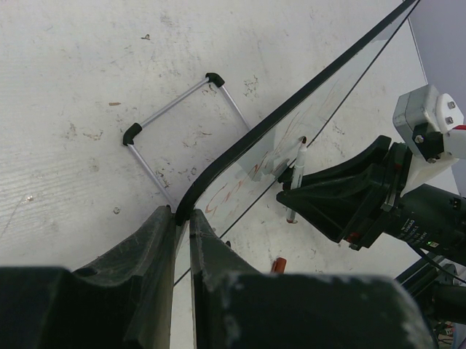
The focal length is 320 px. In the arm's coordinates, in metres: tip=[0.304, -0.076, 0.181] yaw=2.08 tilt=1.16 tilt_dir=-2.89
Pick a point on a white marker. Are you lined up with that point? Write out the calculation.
White marker: pixel (297, 169)
Spot straight below the gripper: (95, 227)
Offset right in the picture ≈ 0.202 m
Offset up in the picture ≈ 0.068 m
Picture right, in the arm's axes = (cos(yaw), sin(yaw)) = (cos(2.08), sin(2.08)) = (-0.487, 0.873)
Picture up, in the arm's axes = (-sin(yaw), cos(yaw)) = (-0.873, -0.487)
Move = offset right * picture right + offset up * picture up = 0.202 * (-0.487, 0.873) + 0.068 * (-0.873, -0.487) = (-0.158, 0.143) m
Target = tip + move = (0.304, -0.076) + (-0.158, 0.143) = (0.146, 0.067) m
Length of the move = sqrt((-0.158)^2 + 0.143^2) = 0.213 m
Lined up (within 0.02 m)? 0.213 >= 0.02, so no
